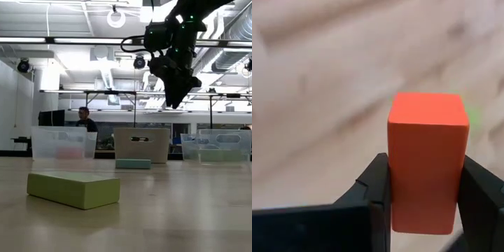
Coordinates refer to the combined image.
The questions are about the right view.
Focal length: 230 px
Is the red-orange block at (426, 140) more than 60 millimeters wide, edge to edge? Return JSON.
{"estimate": false}
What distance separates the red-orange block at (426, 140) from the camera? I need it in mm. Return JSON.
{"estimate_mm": 84}
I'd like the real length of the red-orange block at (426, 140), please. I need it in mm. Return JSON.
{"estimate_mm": 64}
